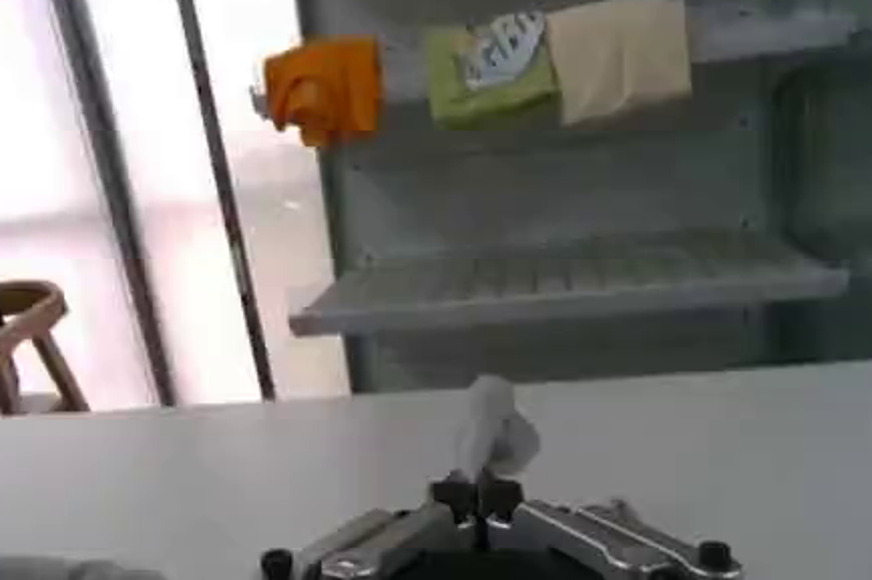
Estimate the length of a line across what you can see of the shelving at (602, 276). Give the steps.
Physical size ≈ 86.1 cm
Opposite edges: (320, 298), (817, 260)
Apparent size = √((817 − 320)² + (298 − 260)²) = 498 px
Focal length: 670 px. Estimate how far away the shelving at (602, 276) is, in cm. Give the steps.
Distance from the camera = focal length × physical size / apparent size = 670 × 86.1 / 498 = 115.8 cm
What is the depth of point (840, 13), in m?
0.932
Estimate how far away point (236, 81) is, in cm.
161.5
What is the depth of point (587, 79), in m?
0.962
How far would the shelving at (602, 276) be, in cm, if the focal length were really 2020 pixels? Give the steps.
Distance from the camera = focal length × physical size / apparent size = 2020 × 86.1 / 498 = 349.2 cm
